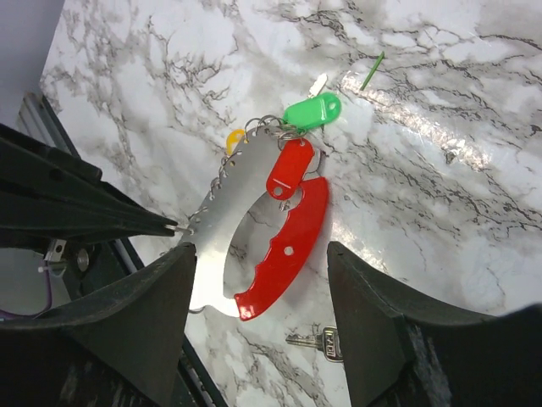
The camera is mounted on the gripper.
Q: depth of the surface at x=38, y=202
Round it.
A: 19cm
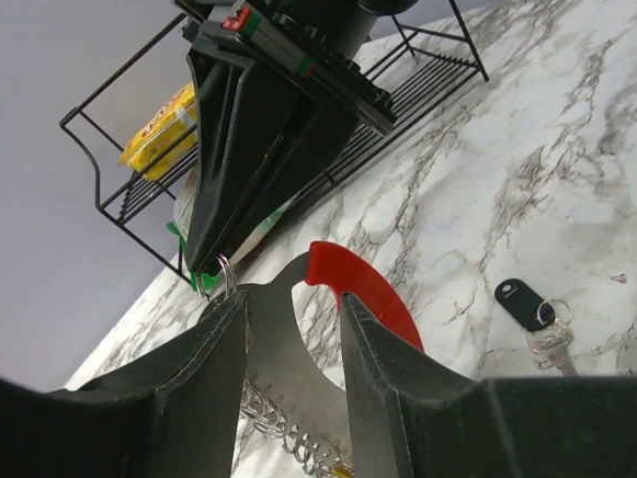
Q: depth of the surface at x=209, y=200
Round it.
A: 17cm
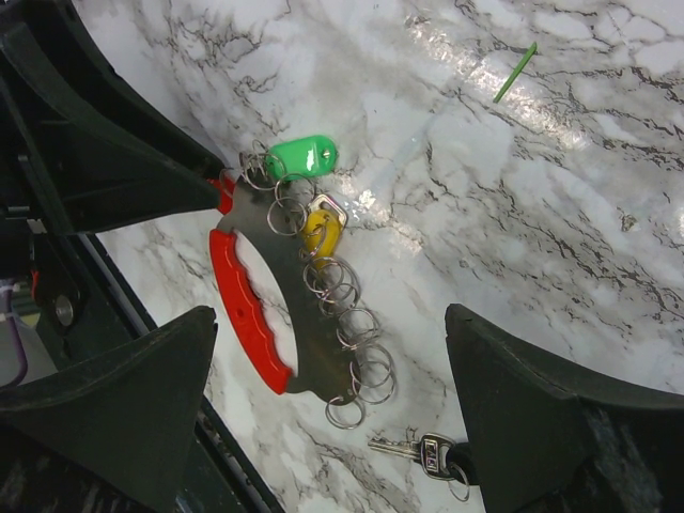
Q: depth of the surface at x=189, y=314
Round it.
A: 13cm
